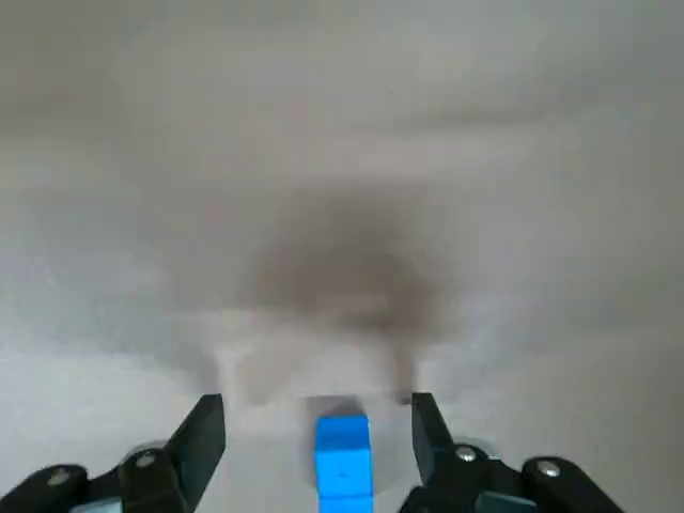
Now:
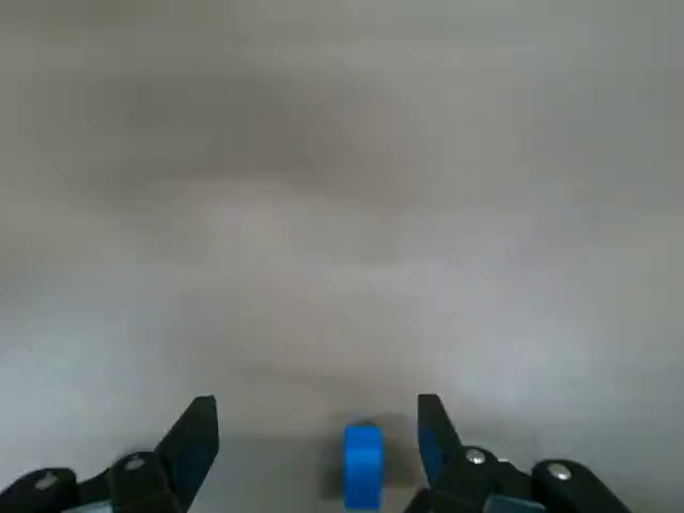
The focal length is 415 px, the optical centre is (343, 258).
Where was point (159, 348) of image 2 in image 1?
[45, 326]
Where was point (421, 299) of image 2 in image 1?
[427, 227]
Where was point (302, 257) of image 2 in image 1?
[245, 171]
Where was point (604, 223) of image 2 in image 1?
out of view
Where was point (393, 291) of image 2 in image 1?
[385, 216]
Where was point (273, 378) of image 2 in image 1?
[216, 361]
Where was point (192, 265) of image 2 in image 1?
[81, 194]
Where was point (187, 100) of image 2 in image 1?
out of view
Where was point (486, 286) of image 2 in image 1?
[522, 202]
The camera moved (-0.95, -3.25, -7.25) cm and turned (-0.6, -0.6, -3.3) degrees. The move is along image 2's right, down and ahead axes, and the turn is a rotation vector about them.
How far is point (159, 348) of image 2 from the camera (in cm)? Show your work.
Same point in image 1: (45, 326)
Lens distortion: small
Without the rotation = (45, 326) rotated by (0.6, 0.6, 3.3) degrees = (49, 304)
Disparity in x = 49 - 159 = -110 px
Pixels from centre = 49 - 343 = -294 px
Depth = (focal length * move right - pixels from centre * move ahead) / disparity = (415 * (-0.95) - (-294) * (-7.25)) / (-110) = (-394.25 - 2131.5) / (-110) = -2525.75 / (-110) = 23.0 cm
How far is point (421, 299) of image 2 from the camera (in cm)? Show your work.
Same point in image 1: (427, 227)
Lens distortion: small
Without the rotation = (427, 227) rotated by (0.6, 0.6, 3.3) degrees = (433, 228)
Disparity in y = 228 - 299 = -71 px
Pixels from centre = 228 - 258 = -30 px
Depth = (focal length * move down - pixels from centre * move ahead) / disparity = (415 * (-3.25) - (-30) * (-7.25)) / (-71) = (-1348.75 - 217.5) / (-71) = -1566.25 / (-71) = 22.1 cm
